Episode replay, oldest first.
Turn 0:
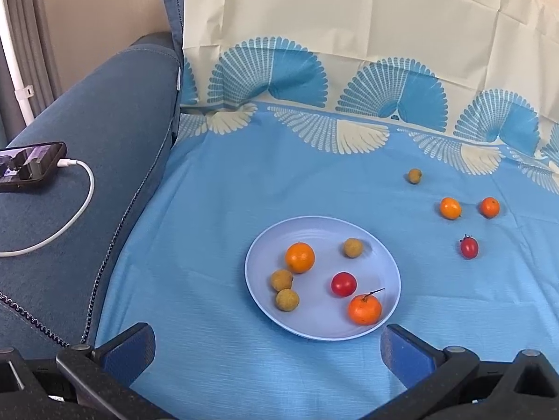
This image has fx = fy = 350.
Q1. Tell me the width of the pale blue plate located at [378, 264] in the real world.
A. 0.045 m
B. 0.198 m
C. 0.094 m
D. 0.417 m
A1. B

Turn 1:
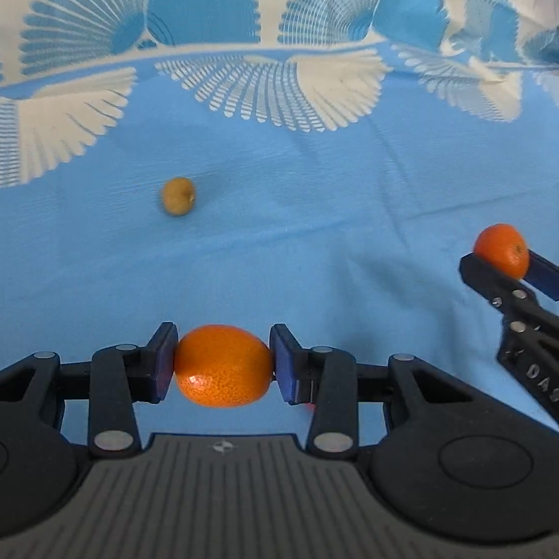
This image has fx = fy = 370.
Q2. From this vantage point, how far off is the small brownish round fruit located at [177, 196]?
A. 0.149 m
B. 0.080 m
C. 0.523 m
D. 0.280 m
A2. D

